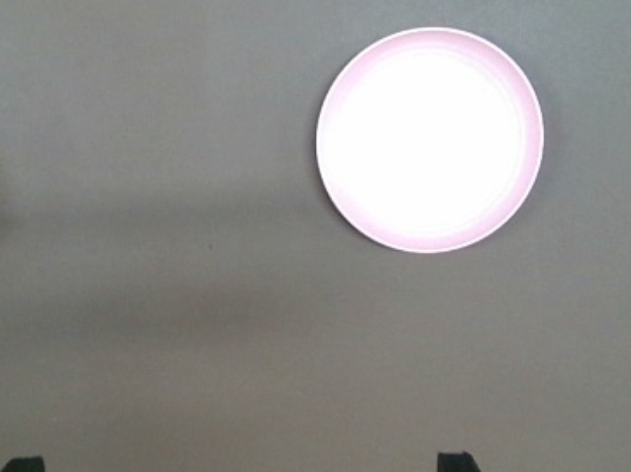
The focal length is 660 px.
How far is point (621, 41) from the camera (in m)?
0.573
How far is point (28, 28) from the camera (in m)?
0.611
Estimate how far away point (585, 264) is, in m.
0.607
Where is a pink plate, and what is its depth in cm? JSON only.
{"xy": [431, 139], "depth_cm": 58.9}
